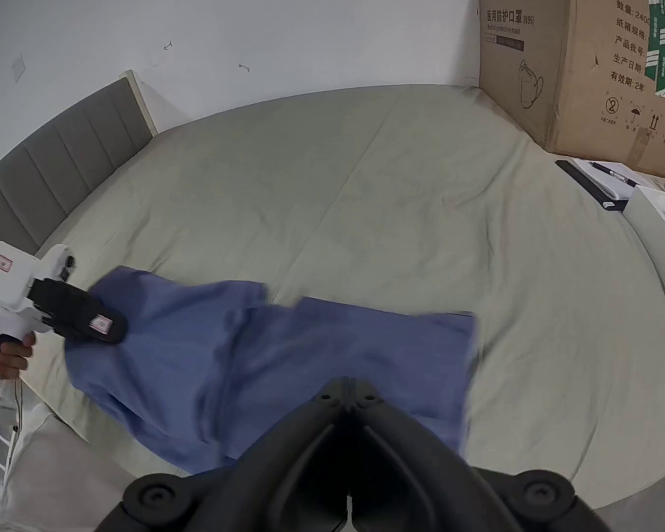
How far does the camera sit from the spot at pixel (282, 273)? [millimeters]
327
What depth does the camera see the spot at pixel (306, 162) at? [millimeters]
510
Looking at this photo, what's the depth of the spot at pixel (207, 138)? [millimeters]
787
The spot at pixel (325, 51) — depth? [millimeters]
853
How far is the spot at pixel (325, 51) to the spot at pixel (306, 162)? [millimeters]
701
quick check: the spot at pixel (245, 166) or the spot at pixel (162, 92) closer to cam?
spot at pixel (245, 166)
Need depth of the spot at pixel (374, 123) from the camera. [millimeters]
606
